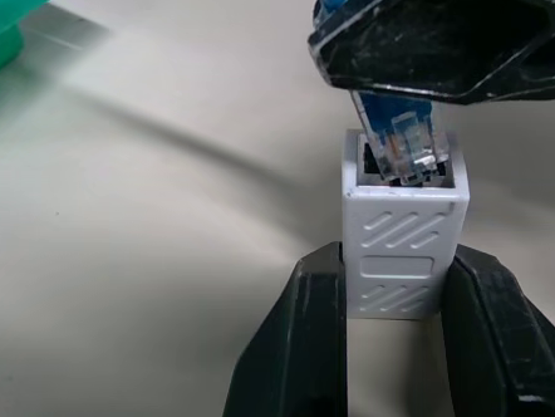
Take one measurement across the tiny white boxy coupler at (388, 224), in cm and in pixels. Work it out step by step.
True size ≈ 1.9 cm
Edge pixels: (343, 224), (462, 224)
Size in pixels = 462 − 343 = 119 px
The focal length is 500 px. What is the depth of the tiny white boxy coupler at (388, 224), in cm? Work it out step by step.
Distance = focal length × true size ÷ size in pixels = 500 × 1.9 ÷ 119 = 8.0 cm
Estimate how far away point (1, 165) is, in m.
0.12
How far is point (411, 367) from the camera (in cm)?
9.3
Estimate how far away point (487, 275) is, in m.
0.08
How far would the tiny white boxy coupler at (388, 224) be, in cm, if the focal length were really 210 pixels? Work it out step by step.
Distance = focal length × true size ÷ size in pixels = 210 × 1.9 ÷ 119 = 3.4 cm
